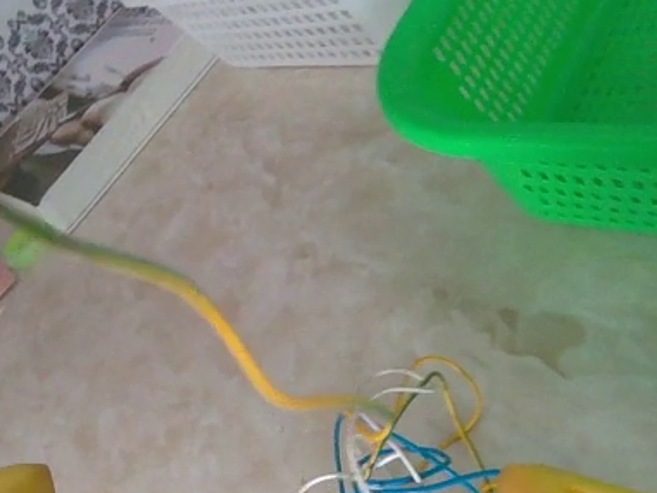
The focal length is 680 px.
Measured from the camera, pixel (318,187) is 43.0 cm away.
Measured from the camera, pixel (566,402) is 27.6 cm away.
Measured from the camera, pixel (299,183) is 43.9 cm away.
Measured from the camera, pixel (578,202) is 28.8 cm away.
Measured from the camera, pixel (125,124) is 54.7 cm away.
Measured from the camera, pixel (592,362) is 28.1 cm away.
